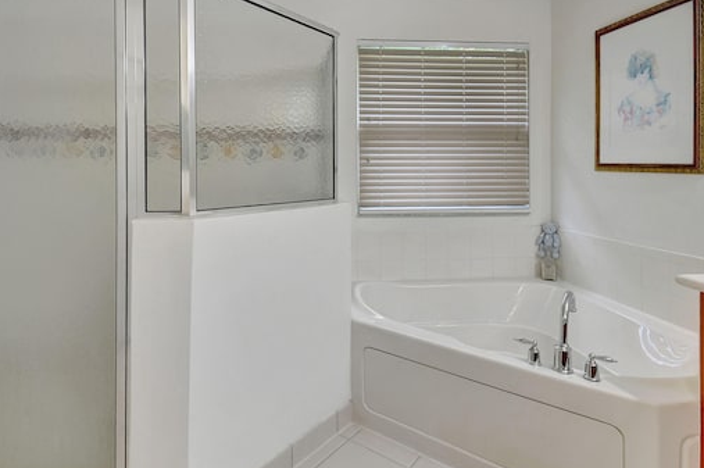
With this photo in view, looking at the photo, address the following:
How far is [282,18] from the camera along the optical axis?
1795mm

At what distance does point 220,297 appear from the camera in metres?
1.51

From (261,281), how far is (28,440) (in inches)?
38.5

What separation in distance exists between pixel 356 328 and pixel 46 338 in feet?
4.20

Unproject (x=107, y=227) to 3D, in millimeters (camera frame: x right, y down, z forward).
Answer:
(-852, -24, 1518)

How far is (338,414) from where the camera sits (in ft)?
7.12

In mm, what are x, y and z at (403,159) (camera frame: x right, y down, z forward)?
(319, -473, 2824)

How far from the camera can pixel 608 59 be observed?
2.37 metres

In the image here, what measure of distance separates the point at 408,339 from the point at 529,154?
161 centimetres

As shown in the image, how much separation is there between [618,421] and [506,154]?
1800 millimetres

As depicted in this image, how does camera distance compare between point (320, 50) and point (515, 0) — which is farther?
point (515, 0)

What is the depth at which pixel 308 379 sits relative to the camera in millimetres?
1980

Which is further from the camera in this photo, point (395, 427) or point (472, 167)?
point (472, 167)

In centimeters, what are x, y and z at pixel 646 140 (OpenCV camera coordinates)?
(138, -44, 217)

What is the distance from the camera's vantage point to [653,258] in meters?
2.16

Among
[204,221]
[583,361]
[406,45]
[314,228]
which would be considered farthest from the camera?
[406,45]

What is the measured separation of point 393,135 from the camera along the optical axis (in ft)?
9.22

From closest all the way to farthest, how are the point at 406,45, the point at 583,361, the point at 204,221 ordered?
the point at 204,221 < the point at 583,361 < the point at 406,45

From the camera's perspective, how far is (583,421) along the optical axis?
1.58m

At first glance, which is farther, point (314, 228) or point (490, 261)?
point (490, 261)

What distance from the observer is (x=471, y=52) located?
2846mm

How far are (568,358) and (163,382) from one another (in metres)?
1.44

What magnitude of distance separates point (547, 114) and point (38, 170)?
9.15ft
